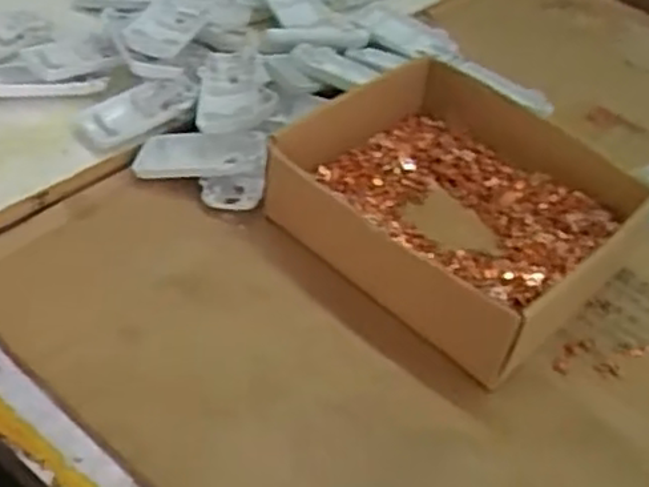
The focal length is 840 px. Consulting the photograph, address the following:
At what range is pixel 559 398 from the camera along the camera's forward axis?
520 mm

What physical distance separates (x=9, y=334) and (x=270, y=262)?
0.570 ft

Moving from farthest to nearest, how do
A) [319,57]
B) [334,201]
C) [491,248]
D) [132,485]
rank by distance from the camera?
[319,57] → [491,248] → [334,201] → [132,485]

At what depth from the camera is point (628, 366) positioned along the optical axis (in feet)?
1.773

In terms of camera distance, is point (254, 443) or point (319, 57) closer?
point (254, 443)

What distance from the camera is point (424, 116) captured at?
25.83 inches

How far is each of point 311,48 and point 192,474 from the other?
385 millimetres

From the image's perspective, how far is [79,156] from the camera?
0.613m

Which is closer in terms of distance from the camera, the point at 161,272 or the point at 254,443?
the point at 254,443

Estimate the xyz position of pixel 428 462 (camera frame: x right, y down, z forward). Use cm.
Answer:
(5.9, 12.4, 48.1)

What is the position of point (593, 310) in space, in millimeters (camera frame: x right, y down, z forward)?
(180, 45, 570)

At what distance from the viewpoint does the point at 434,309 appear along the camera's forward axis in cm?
51.1

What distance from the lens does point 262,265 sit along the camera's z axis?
0.571m

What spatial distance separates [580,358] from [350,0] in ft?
1.396

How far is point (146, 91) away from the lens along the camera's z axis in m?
0.656

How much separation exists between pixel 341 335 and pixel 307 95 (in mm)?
232

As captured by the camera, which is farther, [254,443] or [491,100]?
[491,100]

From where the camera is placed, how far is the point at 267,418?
490 millimetres

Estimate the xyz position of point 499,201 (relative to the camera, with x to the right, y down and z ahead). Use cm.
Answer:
(12.9, -3.1, 62.6)

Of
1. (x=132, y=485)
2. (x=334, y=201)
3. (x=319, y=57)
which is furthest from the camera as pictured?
(x=319, y=57)

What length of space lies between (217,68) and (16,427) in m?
0.329

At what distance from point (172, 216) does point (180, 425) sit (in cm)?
17.4

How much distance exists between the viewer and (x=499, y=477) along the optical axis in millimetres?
477
